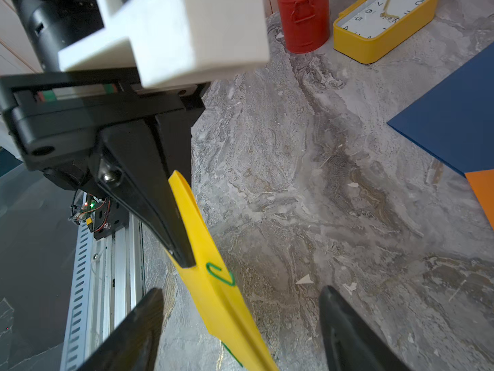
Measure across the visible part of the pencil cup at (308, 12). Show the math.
Actual span ≈ 8.7 cm
Opposite edges: (281, 18), (328, 9)
Span in pixels = √((328 - 281)² + (18 - 9)²) = 48 px
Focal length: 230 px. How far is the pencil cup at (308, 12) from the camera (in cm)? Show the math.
Distance = focal length · actual span / span in pixels = 230 · 8.7 / 48 = 41.7 cm
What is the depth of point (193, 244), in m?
0.116
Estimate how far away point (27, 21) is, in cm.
10.8
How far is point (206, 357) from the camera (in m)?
0.271
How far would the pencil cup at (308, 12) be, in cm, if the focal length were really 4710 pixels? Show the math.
Distance = focal length · actual span / span in pixels = 4710 · 8.7 / 48 = 853.7 cm
